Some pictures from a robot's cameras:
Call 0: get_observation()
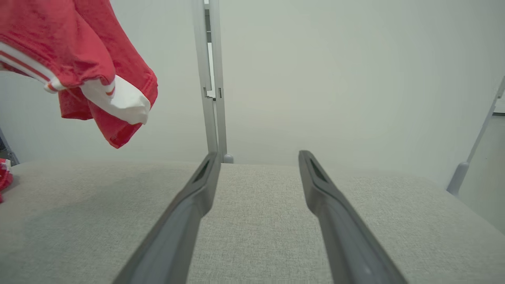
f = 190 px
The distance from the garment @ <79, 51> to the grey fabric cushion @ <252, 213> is 11.5in.
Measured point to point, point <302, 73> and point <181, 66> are 16.4in apart.
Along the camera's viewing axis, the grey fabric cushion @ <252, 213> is 12.0in out.
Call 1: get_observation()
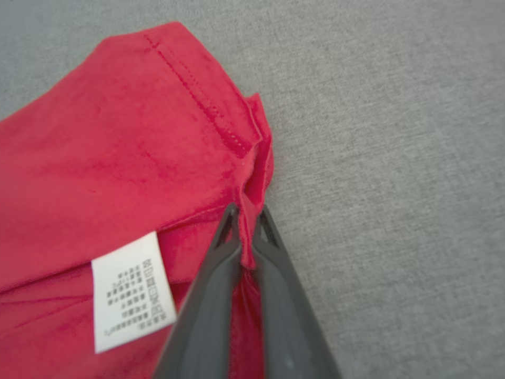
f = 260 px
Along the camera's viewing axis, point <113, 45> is 5.1in out.
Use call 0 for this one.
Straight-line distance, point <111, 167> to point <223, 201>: 12.1in.
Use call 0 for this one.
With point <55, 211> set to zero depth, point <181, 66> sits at 14.4in.
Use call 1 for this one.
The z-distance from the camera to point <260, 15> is 6.0in.
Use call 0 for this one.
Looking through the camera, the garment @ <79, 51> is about 7.3in away.
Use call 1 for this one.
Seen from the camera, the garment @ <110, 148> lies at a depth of 4.6in.
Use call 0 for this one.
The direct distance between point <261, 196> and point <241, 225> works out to 2.9in.
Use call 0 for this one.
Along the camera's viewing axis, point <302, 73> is 25.7in out.
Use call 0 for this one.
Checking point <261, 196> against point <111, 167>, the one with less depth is point <261, 196>.
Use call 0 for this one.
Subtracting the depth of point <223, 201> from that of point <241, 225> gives -1.9in.
